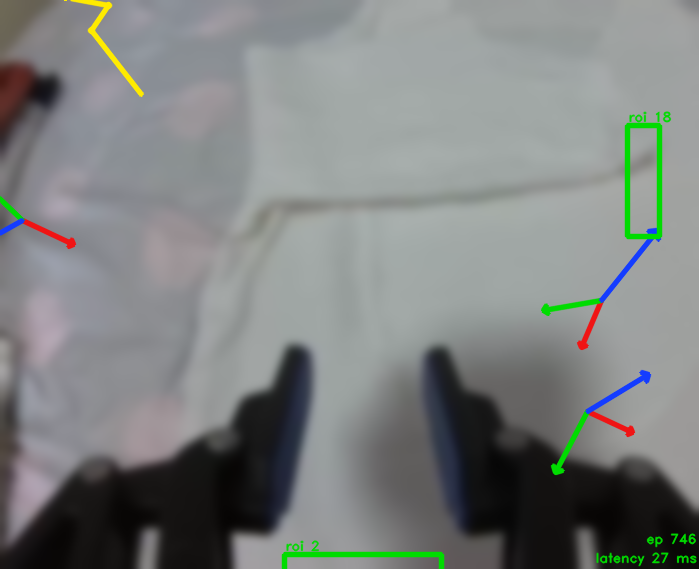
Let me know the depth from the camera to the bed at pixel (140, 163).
0.354m
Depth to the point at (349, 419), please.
0.240m
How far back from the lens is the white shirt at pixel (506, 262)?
0.253m
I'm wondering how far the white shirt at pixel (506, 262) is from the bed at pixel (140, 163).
0.318m
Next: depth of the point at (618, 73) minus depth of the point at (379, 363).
0.039m
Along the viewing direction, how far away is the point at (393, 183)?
0.290m
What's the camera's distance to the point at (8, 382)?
0.293m
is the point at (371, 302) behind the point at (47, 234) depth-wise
no
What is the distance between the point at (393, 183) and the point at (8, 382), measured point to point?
0.372m
